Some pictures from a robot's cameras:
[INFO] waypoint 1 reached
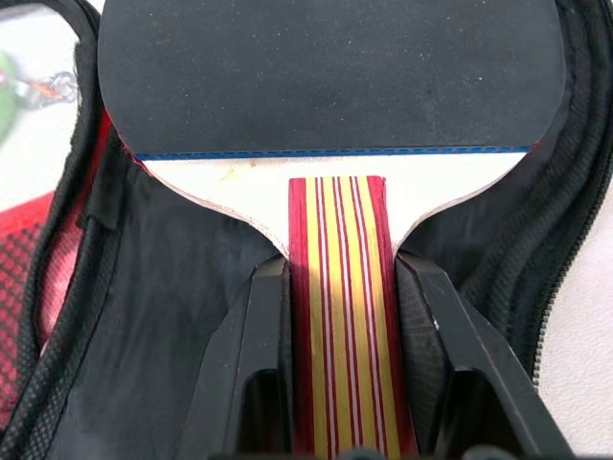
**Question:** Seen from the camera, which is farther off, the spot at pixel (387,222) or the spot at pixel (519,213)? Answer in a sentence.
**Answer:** Measured from the camera, the farther of the spot at pixel (387,222) and the spot at pixel (519,213) is the spot at pixel (519,213).

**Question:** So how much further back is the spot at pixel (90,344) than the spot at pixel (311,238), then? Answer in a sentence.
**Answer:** Depth-wise, the spot at pixel (90,344) exceeds the spot at pixel (311,238) by 2 cm.

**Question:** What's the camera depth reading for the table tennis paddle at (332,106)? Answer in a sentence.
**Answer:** In camera coordinates, the table tennis paddle at (332,106) has a depth of 11 cm.

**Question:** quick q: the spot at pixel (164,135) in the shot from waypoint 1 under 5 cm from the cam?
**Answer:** No.

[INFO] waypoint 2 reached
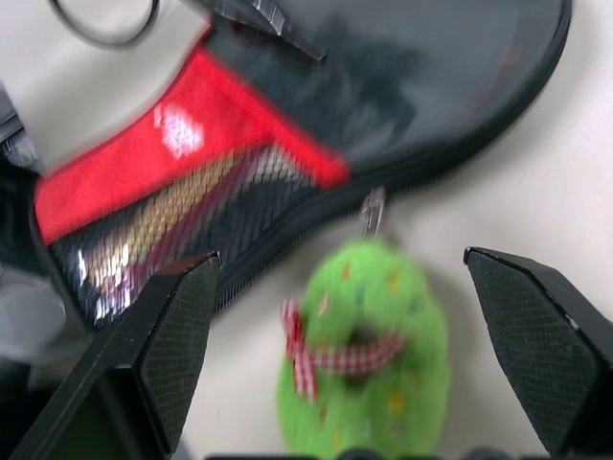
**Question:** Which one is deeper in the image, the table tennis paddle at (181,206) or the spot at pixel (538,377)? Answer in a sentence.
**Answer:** As for the spot at pixel (538,377) and the table tennis paddle at (181,206), the farther away is the table tennis paddle at (181,206).

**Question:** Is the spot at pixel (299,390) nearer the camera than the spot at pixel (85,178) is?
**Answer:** Yes.

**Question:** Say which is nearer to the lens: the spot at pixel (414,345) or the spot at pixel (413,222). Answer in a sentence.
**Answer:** Comparing the spot at pixel (414,345) and the spot at pixel (413,222), the smaller distance from the camera belongs to the spot at pixel (414,345).

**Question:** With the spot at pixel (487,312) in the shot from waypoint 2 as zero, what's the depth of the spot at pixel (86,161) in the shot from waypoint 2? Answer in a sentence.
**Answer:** The camera's distance to the spot at pixel (86,161) in the shot from waypoint 2 is greater than its distance to the spot at pixel (487,312) in the shot from waypoint 2 by 10 cm.

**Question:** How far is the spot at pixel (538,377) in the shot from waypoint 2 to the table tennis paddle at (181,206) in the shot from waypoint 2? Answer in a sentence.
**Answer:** Between the spot at pixel (538,377) in the shot from waypoint 2 and the table tennis paddle at (181,206) in the shot from waypoint 2, the distance is 14 cm.

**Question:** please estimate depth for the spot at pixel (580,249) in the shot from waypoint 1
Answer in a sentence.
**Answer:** The estimated depth of the spot at pixel (580,249) in the shot from waypoint 1 from the camera is 11 cm.

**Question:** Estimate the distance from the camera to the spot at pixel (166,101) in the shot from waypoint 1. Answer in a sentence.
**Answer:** The range from the camera to the spot at pixel (166,101) in the shot from waypoint 1 is 11 cm.

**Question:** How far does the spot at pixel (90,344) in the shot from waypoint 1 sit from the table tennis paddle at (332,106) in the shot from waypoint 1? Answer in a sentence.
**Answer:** The distance from the table tennis paddle at (332,106) in the shot from waypoint 1 to the spot at pixel (90,344) in the shot from waypoint 1 is 10 cm.

